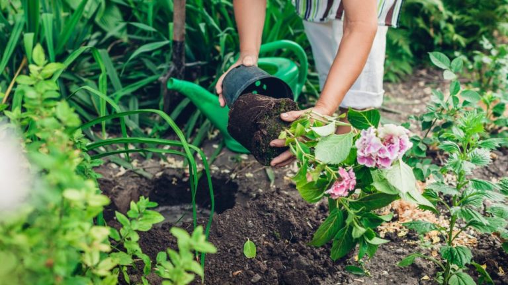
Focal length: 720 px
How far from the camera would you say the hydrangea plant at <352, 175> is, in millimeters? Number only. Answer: 1629
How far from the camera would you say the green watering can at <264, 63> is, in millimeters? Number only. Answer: 2340
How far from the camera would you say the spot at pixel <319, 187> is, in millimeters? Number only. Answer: 1673
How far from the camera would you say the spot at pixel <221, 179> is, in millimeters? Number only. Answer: 2301
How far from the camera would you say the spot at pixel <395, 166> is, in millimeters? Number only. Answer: 1618
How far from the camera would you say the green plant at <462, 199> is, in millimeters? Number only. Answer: 1762
